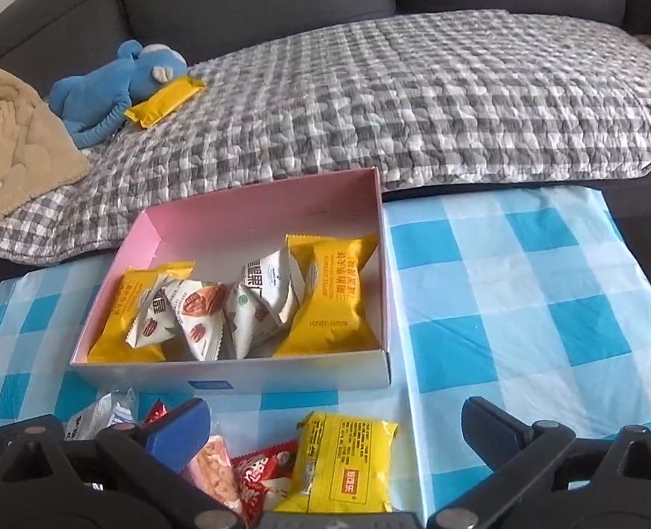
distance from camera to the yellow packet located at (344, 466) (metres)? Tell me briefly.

The camera sees the yellow packet located at (344, 466) at a depth of 0.195 metres.

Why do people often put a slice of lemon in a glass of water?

It gives the water a fresh, slightly sour flavour.

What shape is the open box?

Rectangular, with low sides

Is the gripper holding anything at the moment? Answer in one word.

No

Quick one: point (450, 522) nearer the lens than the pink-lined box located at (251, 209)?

yes

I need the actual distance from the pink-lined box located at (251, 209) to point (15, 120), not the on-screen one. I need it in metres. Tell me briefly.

The pink-lined box located at (251, 209) and point (15, 120) are 0.684 metres apart.

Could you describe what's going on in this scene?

An open pink and white box of wrapped snacks sits on a blue and white checked cloth, with more packets lying in front of it. Behind it is a dark sofa with a grey checked cover, where a blue stuffed toy lies beside a yellow packet. Black gripper parts are visible along the bottom edge.

